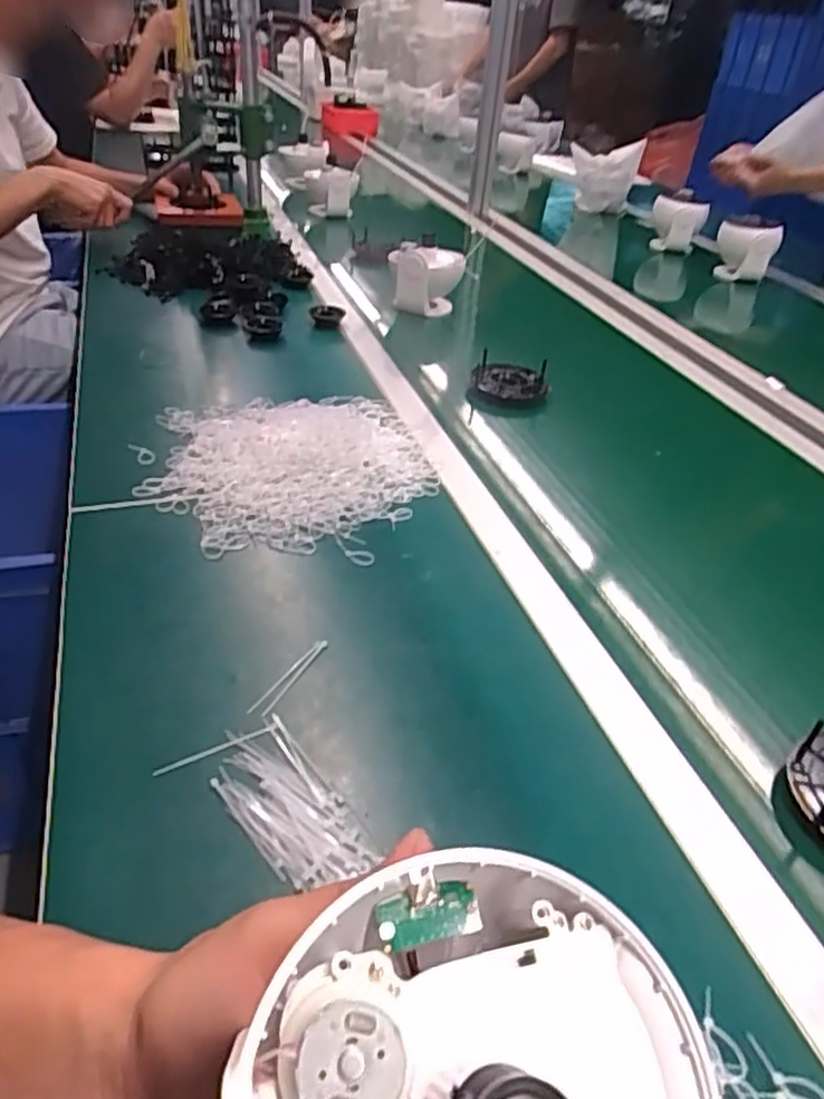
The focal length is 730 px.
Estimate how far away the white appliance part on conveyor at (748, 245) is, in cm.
151.1
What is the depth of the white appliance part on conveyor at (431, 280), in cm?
116.9
